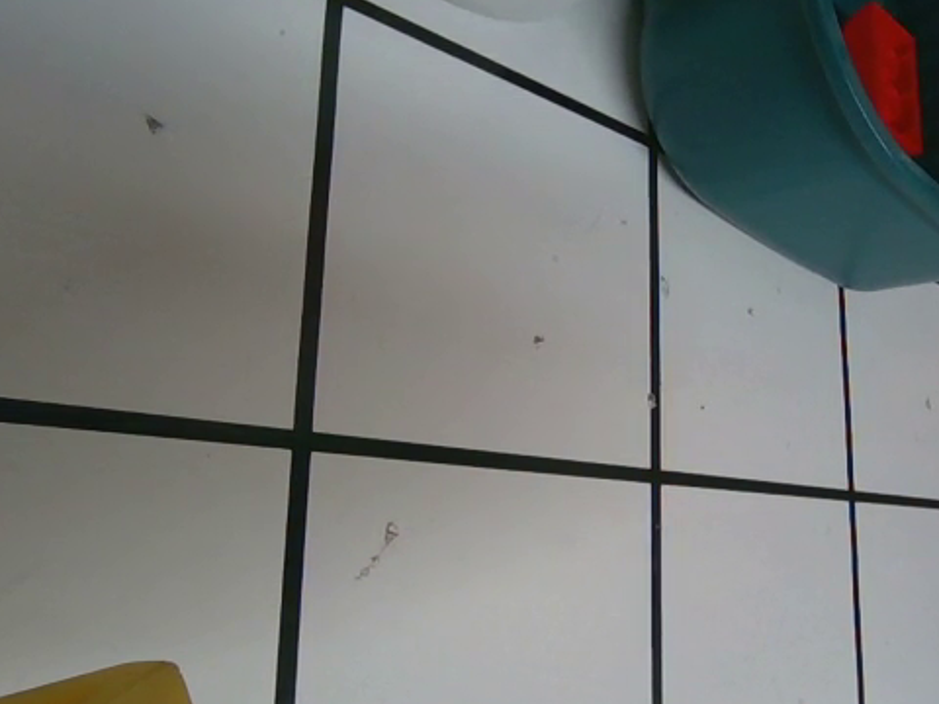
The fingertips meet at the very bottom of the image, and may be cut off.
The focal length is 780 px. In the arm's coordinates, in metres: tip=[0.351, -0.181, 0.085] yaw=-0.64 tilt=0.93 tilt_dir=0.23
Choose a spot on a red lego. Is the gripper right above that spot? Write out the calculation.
Red lego: pixel (883, 45)
Where the gripper would land: (318, 655)
Gap right in the image ≈ 0.184 m
Gap up in the image ≈ 0.205 m
Image right, in the arm's axes = (cos(yaw), sin(yaw)) = (cos(-0.64), sin(-0.64)) = (0.802, -0.597)
Image up, in the arm's axes = (-sin(yaw), cos(yaw)) = (0.597, 0.802)
Move = gap right · image right + gap up · image up = 0.184 · (0.802, -0.597) + 0.205 · (0.597, 0.802) = (0.270, 0.055) m
Goal = tip + move = (0.351, -0.181) + (0.270, 0.055) = (0.621, -0.126) m
Distance to move = √(0.270² + 0.055²) = 0.276 m
Lined up (within 0.02 m)? 0.276 ≥ 0.02, so no
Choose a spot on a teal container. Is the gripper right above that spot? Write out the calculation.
Teal container: pixel (769, 132)
Where the gripper would land: (318, 655)
Gap right in the image ≈ 0.089 m
Gap up in the image ≈ 0.125 m
Image right, in the arm's axes = (cos(yaw), sin(yaw)) = (cos(-0.64), sin(-0.64)) = (0.802, -0.597)
Image up, in the arm's axes = (-sin(yaw), cos(yaw)) = (0.597, 0.802)
Move = gap right · image right + gap up · image up = 0.089 · (0.802, -0.597) + 0.125 · (0.597, 0.802) = (0.146, 0.047) m
Goal = tip + move = (0.351, -0.181) + (0.146, 0.047) = (0.497, -0.134) m
Distance to move = √(0.146² + 0.047²) = 0.153 m
Lined up (within 0.02 m)? 0.153 ≥ 0.02, so no
